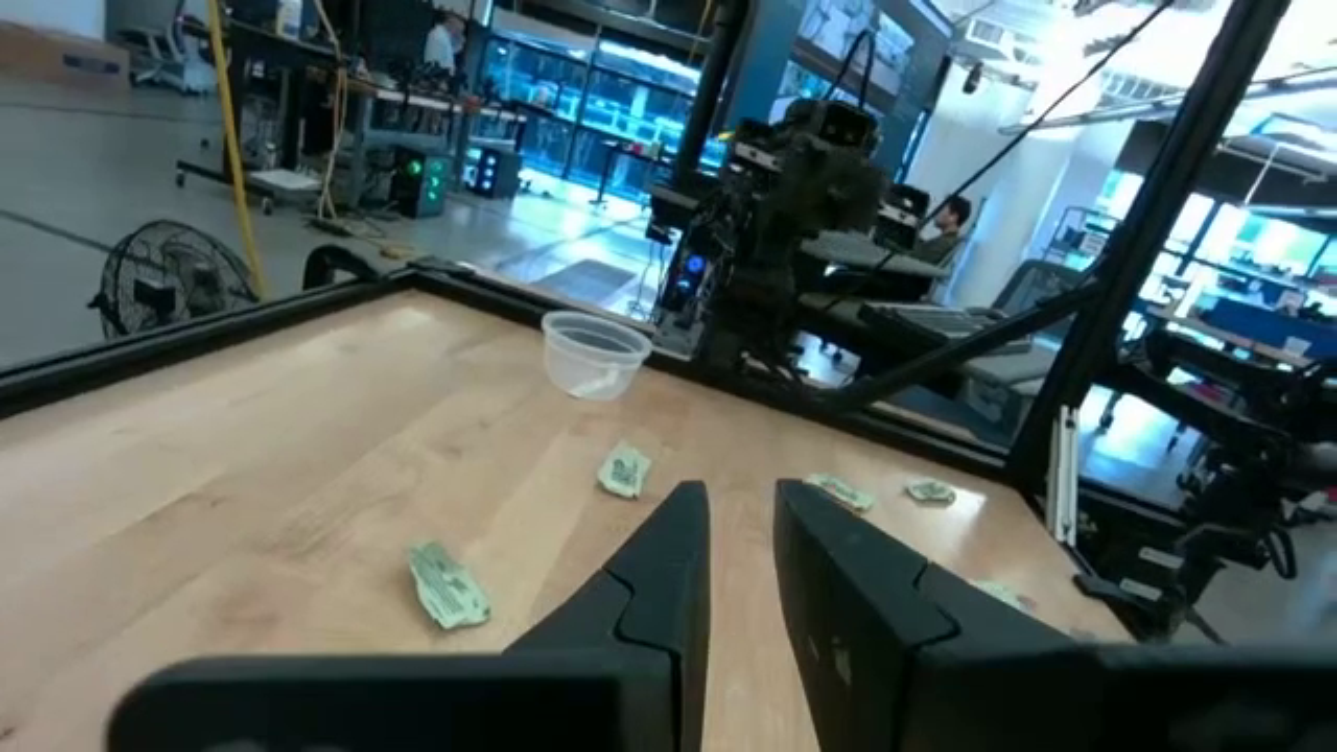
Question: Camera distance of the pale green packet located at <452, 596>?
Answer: Depth: 13.4 inches.

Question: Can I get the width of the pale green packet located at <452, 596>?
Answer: I'd estimate 1.2 inches.

